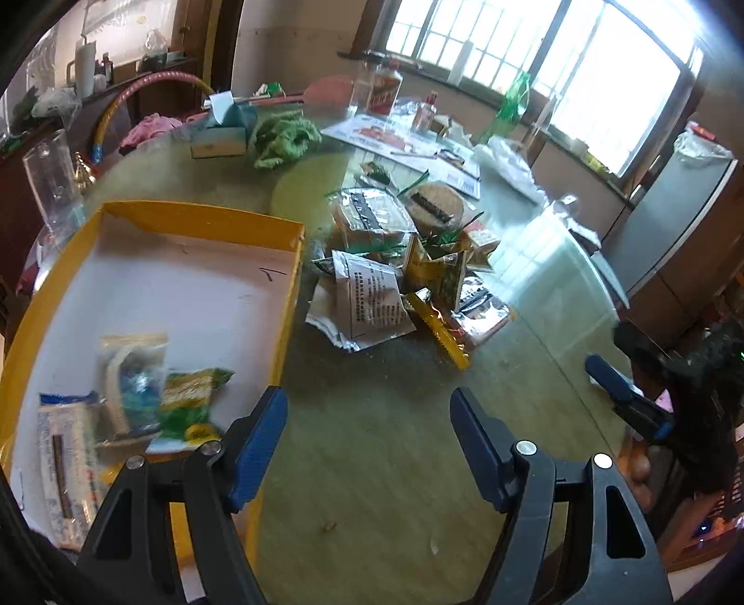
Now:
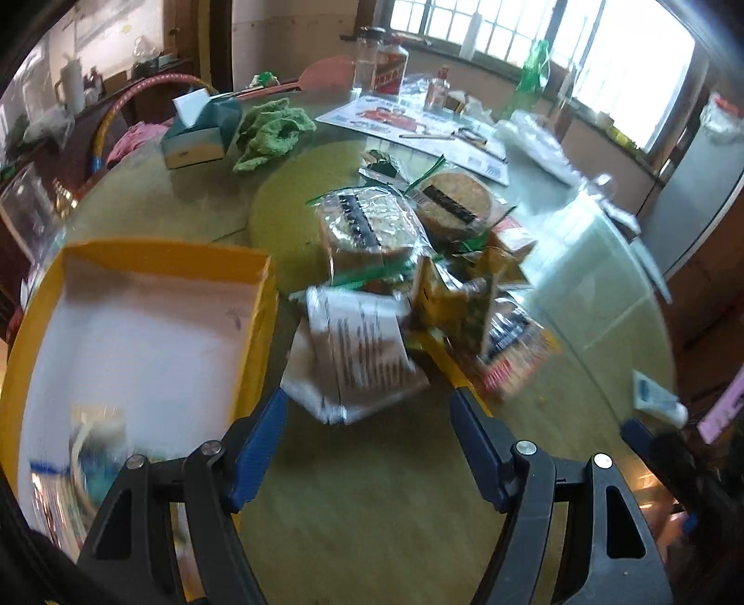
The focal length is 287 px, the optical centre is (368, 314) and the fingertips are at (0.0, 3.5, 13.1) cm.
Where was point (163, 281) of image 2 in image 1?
[199, 242]
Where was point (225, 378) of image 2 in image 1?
[261, 317]
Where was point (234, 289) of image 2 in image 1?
[266, 251]
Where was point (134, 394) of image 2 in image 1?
[172, 327]
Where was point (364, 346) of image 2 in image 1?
[372, 291]
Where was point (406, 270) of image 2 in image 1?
[399, 248]
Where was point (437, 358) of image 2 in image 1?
[422, 312]
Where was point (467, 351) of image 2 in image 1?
[444, 305]
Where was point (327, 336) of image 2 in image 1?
[346, 282]
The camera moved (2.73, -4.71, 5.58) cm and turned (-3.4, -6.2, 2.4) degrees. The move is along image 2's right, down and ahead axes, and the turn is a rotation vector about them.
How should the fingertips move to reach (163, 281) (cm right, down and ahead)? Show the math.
Match in image 1: (199, 242)
Lens distortion: too large to triangulate
Depth by eye ≈ 17.6 cm
Right of the camera ≈ -15.5 cm
Down from the camera ≈ -2.5 cm
From the fingertips = (right, down, depth) - fingertips = (-15.5, -2.5, 17.6) - (0.0, 3.5, 13.1) = (-15.5, -6.0, 4.5) cm
Between the fingers? no
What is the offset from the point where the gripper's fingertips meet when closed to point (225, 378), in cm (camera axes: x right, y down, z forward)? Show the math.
Match in image 1: (261, 317)
Lens distortion: too large to triangulate
Depth by eye ≈ 15.6 cm
Right of the camera ≈ -8.7 cm
Down from the camera ≈ 3.9 cm
From the fingertips = (right, down, depth) - fingertips = (-8.7, 3.9, 15.6) - (0.0, 3.5, 13.1) = (-8.7, 0.4, 2.5) cm
Between the fingers? no
